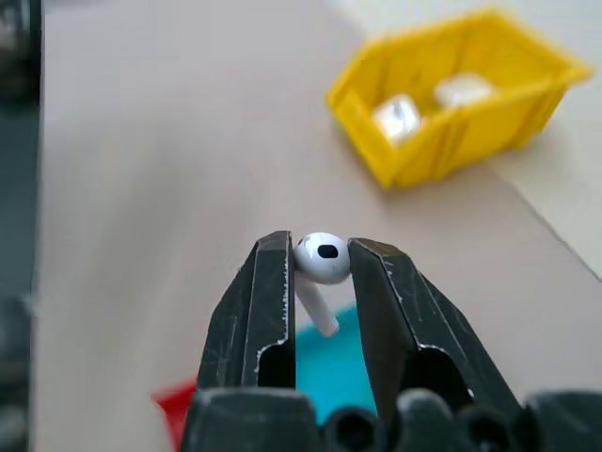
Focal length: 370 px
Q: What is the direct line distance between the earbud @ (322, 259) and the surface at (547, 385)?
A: 19.9cm
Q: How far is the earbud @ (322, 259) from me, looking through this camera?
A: 9.8cm
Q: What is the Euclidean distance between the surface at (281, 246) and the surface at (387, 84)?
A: 30.4cm
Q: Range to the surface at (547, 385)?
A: 21.3cm
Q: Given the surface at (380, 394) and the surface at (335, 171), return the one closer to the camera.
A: The surface at (380, 394)
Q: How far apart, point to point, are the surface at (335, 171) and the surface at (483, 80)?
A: 17.1cm
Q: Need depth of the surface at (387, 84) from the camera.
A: 34.1cm
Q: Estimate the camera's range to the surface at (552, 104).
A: 29.7cm
